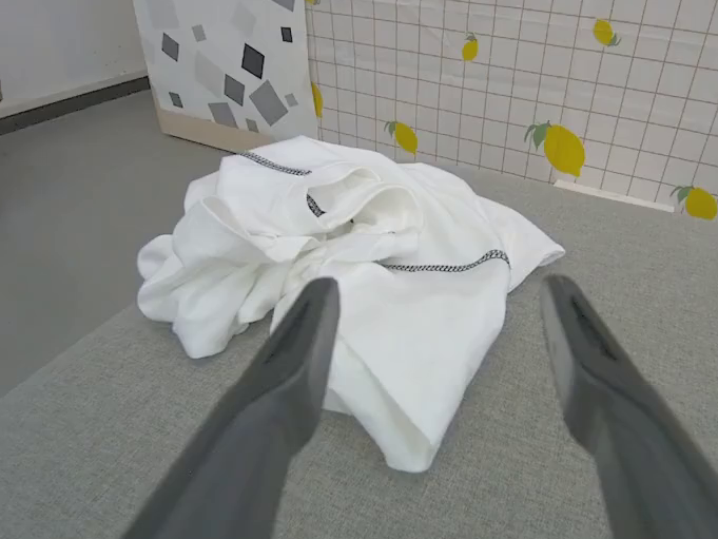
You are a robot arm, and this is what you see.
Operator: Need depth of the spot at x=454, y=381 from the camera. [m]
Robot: 0.232 metres.
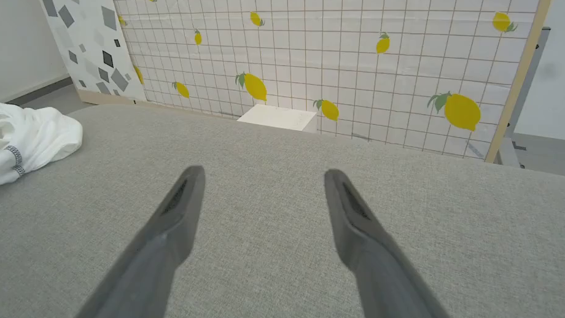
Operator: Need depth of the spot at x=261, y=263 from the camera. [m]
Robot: 0.235 metres.
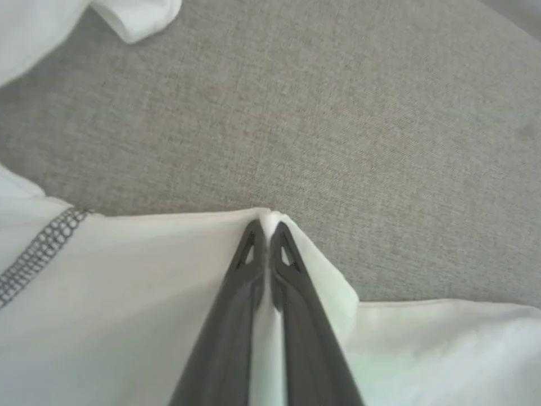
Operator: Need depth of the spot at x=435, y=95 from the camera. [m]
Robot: 0.140 metres.
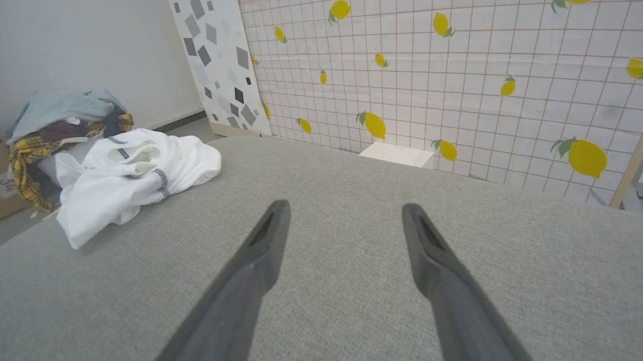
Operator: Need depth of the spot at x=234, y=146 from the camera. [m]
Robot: 0.583 metres.
